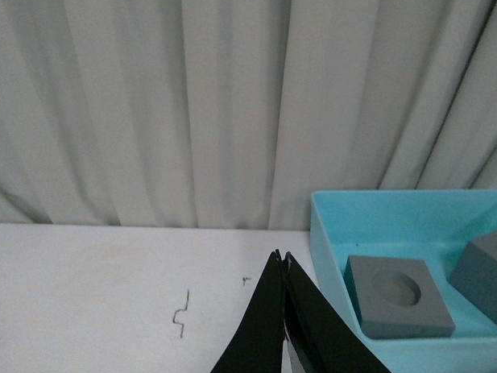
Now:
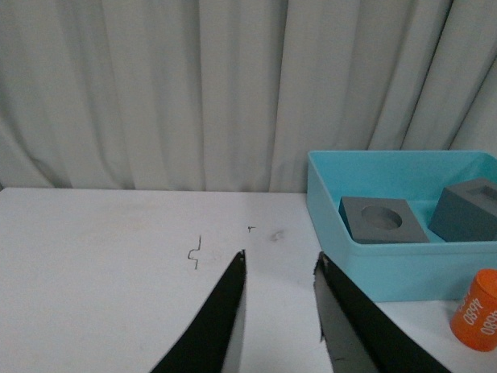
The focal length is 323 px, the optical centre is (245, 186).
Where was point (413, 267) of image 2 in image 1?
[436, 360]
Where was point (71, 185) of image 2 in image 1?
[50, 220]
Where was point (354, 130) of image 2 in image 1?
[365, 167]
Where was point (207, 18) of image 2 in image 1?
[192, 48]
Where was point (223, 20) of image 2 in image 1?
[211, 50]
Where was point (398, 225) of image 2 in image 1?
[416, 299]
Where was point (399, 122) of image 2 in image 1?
[416, 159]
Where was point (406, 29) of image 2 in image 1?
[429, 58]
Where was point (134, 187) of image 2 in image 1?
[119, 223]
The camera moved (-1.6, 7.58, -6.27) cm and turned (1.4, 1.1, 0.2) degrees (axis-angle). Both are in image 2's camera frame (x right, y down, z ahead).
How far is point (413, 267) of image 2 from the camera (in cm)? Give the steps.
Match in image 1: (436, 360)
Lens distortion: small
With the camera's turn undone = (436, 360) rotated by (-1.4, -1.1, -0.2) degrees = (431, 368)
Disparity in y = 368 - 267 = 101 px
Pixels from centre = 368 - 186 = 182 px
Depth = (focal length · move down - pixels from centre · move ahead) / disparity = (323 · 7.58 - 182 · (-6.27)) / 101 = (2448.34 - (-1141.14)) / 101 = 3589.48 / 101 = 35.5 cm
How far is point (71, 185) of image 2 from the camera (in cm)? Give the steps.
Match in image 1: (50, 220)
Lens distortion: small
With the camera's turn undone = (50, 220) rotated by (-1.4, -1.1, -0.2) degrees = (41, 229)
Disparity in y = 229 - 185 = 44 px
Pixels from centre = 229 - 186 = 43 px
Depth = (focal length · move down - pixels from centre · move ahead) / disparity = (323 · 7.58 - 43 · (-6.27)) / 44 = (2448.34 - (-269.61)) / 44 = 2717.95 / 44 = 61.8 cm
